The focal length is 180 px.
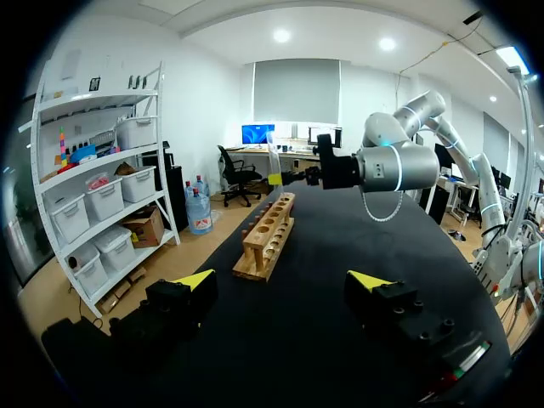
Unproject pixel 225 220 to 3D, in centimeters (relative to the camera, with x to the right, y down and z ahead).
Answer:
(-66.5, 15.6, 210.7)

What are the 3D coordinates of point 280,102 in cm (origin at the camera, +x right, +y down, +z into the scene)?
(0.9, -172.6, 257.6)

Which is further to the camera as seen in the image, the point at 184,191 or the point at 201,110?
the point at 201,110

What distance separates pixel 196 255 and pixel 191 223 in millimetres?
424

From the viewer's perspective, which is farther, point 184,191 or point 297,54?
point 297,54

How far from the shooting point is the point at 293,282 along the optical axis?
0.989ft

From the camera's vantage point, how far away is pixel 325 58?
198.4cm

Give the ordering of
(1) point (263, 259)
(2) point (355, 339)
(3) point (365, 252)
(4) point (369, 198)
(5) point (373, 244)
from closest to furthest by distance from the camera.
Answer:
(2) point (355, 339) < (1) point (263, 259) < (3) point (365, 252) < (5) point (373, 244) < (4) point (369, 198)

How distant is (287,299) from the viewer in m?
0.27

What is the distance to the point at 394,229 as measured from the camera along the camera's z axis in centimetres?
47.8

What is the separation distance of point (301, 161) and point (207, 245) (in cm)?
139.2

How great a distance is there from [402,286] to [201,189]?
239.6cm

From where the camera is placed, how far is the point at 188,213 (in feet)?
5.61

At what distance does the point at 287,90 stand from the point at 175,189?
7.332 ft

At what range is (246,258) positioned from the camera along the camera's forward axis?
1.122 ft

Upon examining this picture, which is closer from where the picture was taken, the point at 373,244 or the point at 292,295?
the point at 292,295

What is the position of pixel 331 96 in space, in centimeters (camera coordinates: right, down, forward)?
(78.5, -169.5, 226.9)

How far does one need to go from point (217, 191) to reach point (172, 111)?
157.4 cm

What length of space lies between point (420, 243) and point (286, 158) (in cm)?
259.6

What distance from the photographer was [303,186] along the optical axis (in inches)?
34.71

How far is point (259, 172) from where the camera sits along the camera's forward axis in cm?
306.2

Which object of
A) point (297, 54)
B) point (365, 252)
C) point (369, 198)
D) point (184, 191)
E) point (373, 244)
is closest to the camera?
point (365, 252)

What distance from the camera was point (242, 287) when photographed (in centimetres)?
28.5
